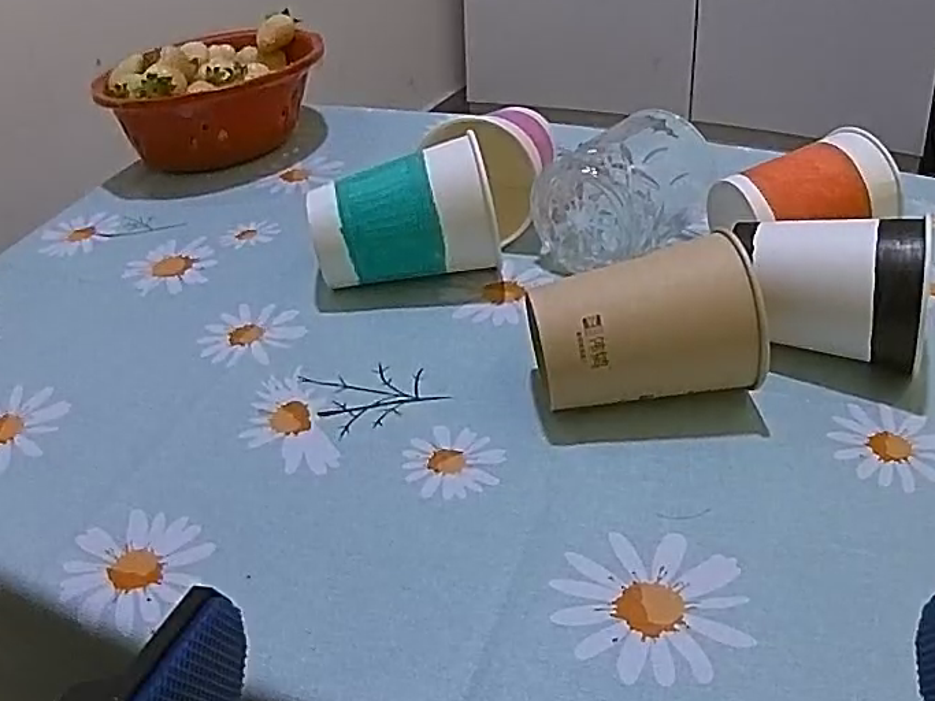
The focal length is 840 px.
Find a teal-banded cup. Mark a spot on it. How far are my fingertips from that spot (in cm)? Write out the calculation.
Where the fingertips would meet: at (580, 598), depth ≈ 12.9 cm
Teal-banded cup: at (414, 212), depth ≈ 40.0 cm
Ahead = object depth - fingertip depth = 40.0 - 12.9 = 27.1 cm
Right of the fingertips ≈ -7.9 cm
Down from the fingertips ≈ -11.1 cm
Straight-line distance = √(ahead² + right² + down²) = √(27.1² + (-7.9)² + (-11.1)²) = 30.3 cm
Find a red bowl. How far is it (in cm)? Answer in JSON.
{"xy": [192, 133], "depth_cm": 53.2}
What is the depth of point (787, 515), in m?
0.304
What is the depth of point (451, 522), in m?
0.300
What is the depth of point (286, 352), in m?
0.387
